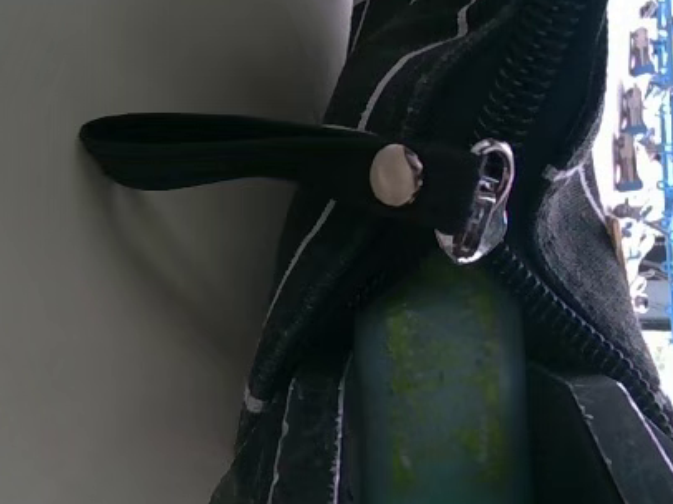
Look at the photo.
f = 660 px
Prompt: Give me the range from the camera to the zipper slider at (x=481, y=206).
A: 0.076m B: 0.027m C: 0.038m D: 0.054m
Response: A: 0.076m

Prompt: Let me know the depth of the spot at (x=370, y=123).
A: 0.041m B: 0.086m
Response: B: 0.086m

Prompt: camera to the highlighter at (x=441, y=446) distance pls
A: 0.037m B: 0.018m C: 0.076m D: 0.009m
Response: C: 0.076m

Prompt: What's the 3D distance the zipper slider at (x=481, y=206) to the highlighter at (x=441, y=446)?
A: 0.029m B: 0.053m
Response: A: 0.029m

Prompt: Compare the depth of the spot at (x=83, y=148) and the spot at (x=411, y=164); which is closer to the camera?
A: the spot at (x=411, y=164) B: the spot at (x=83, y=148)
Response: A: the spot at (x=411, y=164)

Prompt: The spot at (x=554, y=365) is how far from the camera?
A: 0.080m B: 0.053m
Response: A: 0.080m

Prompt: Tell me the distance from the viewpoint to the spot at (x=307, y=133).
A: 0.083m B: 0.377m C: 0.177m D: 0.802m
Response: A: 0.083m

